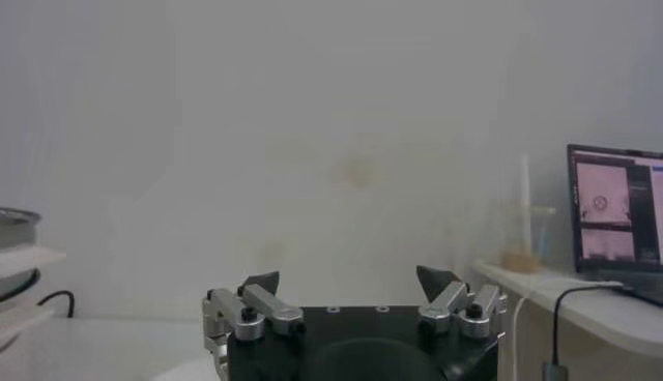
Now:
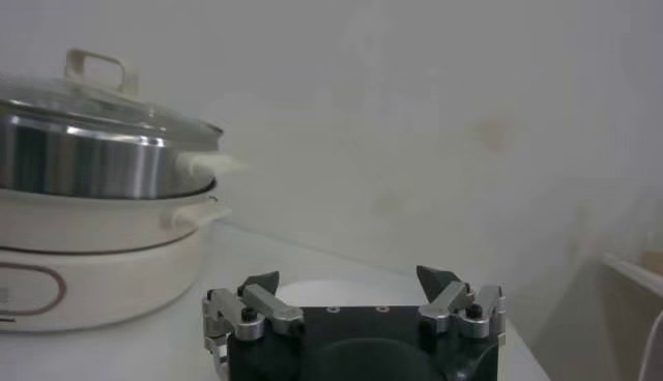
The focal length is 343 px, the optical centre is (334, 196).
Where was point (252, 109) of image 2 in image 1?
[104, 183]
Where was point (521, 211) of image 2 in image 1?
[398, 238]
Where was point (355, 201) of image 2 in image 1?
[236, 260]
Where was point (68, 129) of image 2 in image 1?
out of view
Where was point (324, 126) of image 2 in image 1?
[189, 189]
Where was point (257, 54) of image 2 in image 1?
[101, 124]
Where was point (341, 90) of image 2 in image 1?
[200, 150]
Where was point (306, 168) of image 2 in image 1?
[176, 236]
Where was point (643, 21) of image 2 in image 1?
[452, 61]
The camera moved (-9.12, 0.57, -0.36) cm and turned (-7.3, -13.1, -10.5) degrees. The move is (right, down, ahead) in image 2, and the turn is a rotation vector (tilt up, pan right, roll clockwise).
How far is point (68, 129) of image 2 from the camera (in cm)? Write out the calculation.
Same point in image 1: out of view, so can't triangulate
Estimated depth ≈ 28.8 cm
